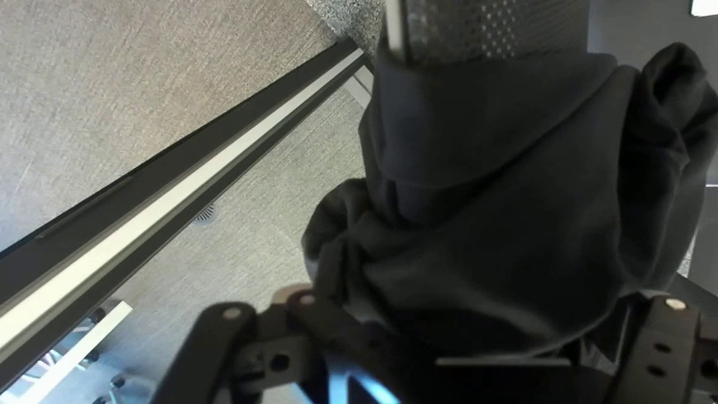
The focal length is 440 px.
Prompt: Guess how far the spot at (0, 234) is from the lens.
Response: 7.6 feet

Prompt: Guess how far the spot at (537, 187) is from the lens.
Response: 0.4 feet

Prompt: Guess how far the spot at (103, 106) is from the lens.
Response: 5.6 feet

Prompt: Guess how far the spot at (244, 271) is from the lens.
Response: 6.4 feet

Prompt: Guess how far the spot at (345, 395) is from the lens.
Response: 0.3 feet

